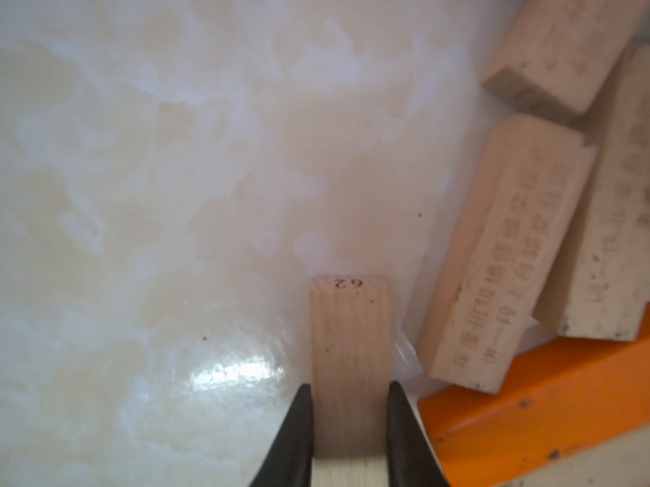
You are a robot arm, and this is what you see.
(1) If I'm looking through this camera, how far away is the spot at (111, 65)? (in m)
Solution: 0.085 meters.
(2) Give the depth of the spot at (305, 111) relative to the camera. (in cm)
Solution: 8.4 centimeters.
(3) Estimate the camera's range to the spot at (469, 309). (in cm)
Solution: 8.0 centimeters.
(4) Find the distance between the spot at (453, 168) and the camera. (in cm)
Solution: 8.5 centimeters.
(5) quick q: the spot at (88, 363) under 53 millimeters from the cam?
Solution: Nope.
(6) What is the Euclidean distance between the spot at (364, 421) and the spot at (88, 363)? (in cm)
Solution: 10.0 centimeters.
